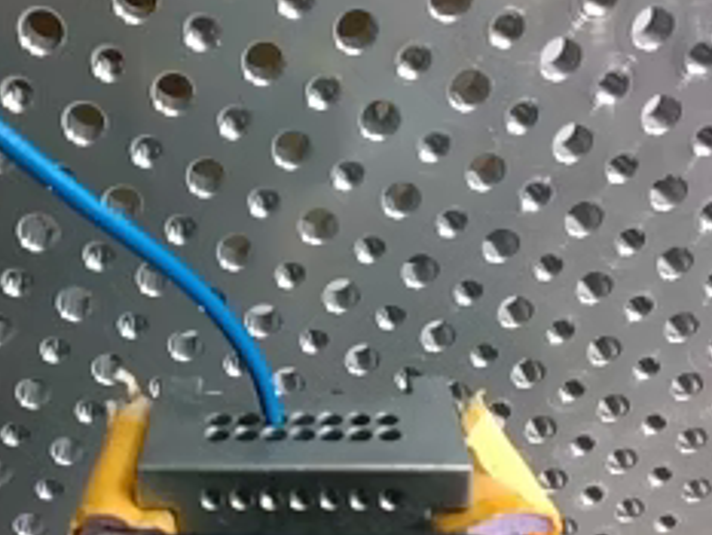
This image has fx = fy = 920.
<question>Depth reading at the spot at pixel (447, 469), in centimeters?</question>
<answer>11.2 centimetres.</answer>
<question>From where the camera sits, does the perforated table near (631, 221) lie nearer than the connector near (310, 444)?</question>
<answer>Nope.</answer>
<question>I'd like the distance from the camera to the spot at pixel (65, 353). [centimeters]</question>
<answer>22.2 centimetres.</answer>
